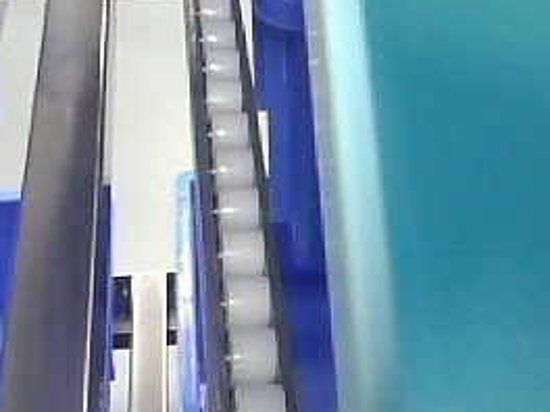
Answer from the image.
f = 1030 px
Q1. Give the depth of the white roller track at (236, 159) relative to the camera.
A1. 60.7 centimetres

Q2. How far is the spot at (423, 232) from where the picture was taken?
A2. 21.7 centimetres

Q3. Give the 3D distance separating the spot at (428, 138) and the white roller track at (236, 159).
A3. 39.0 centimetres

Q4. What is the depth value of the spot at (221, 121)?
A4. 64.2 centimetres

Q5. Distance, the spot at (92, 3) to the spot at (398, 121)?
A5. 51.4 centimetres

Q6. What is the depth value of the spot at (394, 271)?
A6. 21.3 centimetres

Q7. which is nearer, the spot at (269, 38) or the spot at (92, 3)
A7. the spot at (269, 38)

